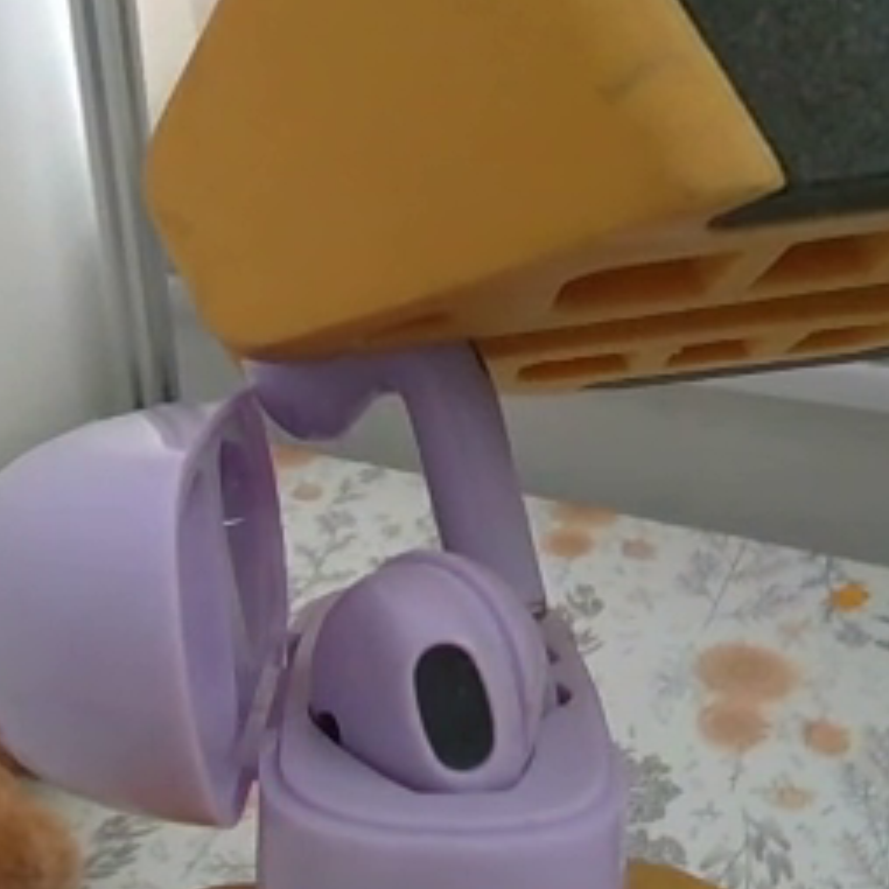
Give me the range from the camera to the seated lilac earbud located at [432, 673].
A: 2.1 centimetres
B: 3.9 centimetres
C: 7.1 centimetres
C
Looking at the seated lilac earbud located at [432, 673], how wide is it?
1.3 centimetres
